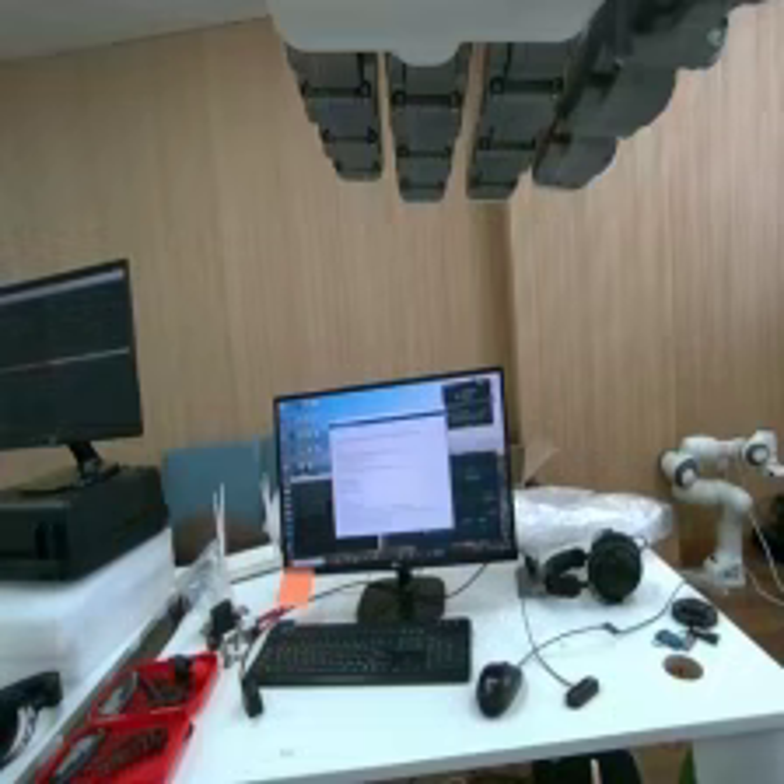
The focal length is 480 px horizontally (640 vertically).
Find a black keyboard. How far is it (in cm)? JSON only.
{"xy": [292, 656], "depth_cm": 96.7}
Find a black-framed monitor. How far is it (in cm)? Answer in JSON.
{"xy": [407, 474], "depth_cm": 109.0}
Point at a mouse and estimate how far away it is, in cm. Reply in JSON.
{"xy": [498, 684], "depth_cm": 79.8}
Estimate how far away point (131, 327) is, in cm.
114.1
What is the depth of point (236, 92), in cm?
270.4
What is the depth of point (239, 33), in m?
2.68
